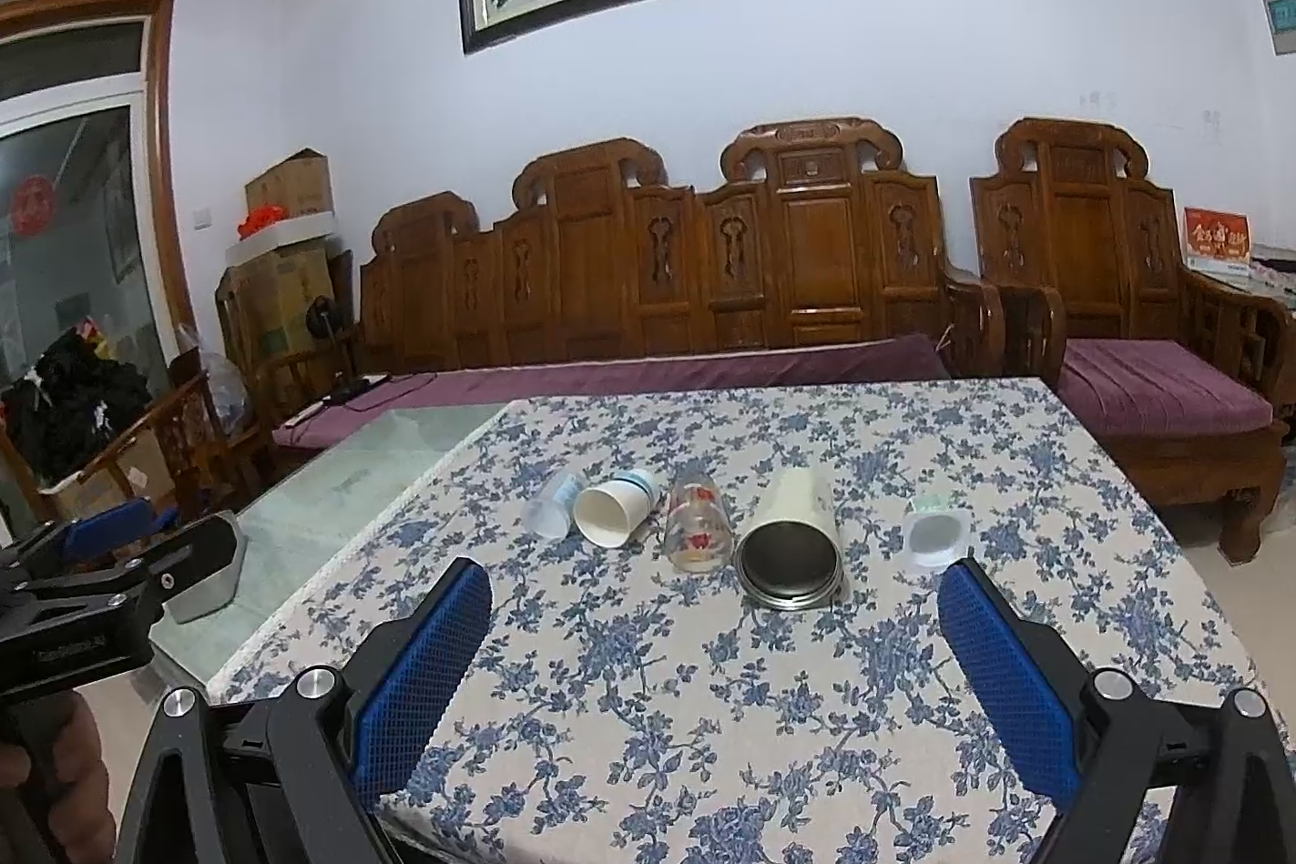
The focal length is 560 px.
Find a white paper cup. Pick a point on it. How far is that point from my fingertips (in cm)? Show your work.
Where the fingertips would meet: at (719, 565), depth ~ 12.9 cm
White paper cup: at (608, 510), depth ~ 57.9 cm
Forward = object depth - fingertip depth = 57.9 - 12.9 = 45.0 cm
Right of the fingertips ~ -11.3 cm
Down from the fingertips ~ 6.8 cm
Straight-line distance = sqrt(forward**2 + right**2 + down**2) = sqrt(45.0**2 + (-11.3)**2 + 6.8**2) = 46.9 cm
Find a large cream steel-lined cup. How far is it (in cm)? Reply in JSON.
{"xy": [790, 567], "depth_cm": 48.6}
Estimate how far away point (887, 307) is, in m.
1.50
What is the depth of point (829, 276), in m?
1.53
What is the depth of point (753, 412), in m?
0.89
